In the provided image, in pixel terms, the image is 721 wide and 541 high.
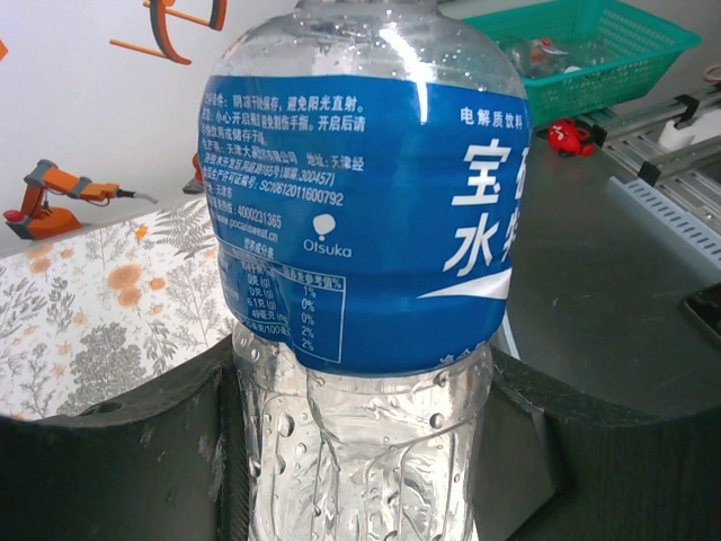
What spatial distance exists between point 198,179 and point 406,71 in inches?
30.66

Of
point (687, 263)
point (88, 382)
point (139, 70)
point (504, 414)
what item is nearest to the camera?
point (504, 414)

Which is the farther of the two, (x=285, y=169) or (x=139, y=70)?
(x=139, y=70)

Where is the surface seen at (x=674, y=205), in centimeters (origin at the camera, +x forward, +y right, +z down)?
(62.9, 45.8, -9.5)

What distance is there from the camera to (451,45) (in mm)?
66

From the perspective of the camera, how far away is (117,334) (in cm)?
55.8

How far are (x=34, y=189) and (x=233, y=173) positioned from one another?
0.786 meters

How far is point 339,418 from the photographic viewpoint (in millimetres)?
79

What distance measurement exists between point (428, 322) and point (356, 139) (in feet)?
0.101

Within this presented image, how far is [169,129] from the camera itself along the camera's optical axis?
0.693 meters

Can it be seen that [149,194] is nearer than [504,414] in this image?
No

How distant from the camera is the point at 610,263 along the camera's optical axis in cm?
56.4

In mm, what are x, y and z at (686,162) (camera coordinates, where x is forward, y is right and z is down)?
(667, 504, -166)

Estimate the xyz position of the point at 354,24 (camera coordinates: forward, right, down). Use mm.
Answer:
(66, 0, -37)

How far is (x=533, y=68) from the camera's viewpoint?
800 mm

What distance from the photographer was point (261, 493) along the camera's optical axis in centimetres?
9.6

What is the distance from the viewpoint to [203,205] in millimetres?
704

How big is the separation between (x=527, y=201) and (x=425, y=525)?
0.629m

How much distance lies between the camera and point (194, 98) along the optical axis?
67.2cm

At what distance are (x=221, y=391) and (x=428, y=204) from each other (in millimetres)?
59

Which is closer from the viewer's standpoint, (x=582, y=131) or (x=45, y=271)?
(x=45, y=271)

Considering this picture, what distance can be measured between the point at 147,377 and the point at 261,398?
49.0 cm

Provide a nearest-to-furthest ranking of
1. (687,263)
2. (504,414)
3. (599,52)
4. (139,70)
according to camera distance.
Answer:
1. (504,414)
2. (687,263)
3. (139,70)
4. (599,52)
